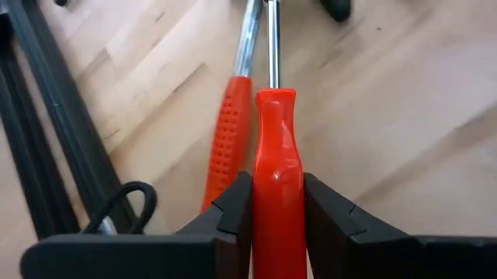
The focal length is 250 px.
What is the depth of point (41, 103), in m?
0.238
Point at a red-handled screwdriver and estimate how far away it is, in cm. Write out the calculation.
Position in the image: (230, 140)
Edge pixels: (222, 104), (250, 109)
Span in the image = sqrt((250 - 222)^2 + (109 - 104)^2) = 28 px
True span: about 1.7 cm
Distance = focal length * true span / span in the image = 250 * 1.7 / 28 = 15.2 cm
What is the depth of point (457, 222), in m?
0.117
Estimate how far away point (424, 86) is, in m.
0.128
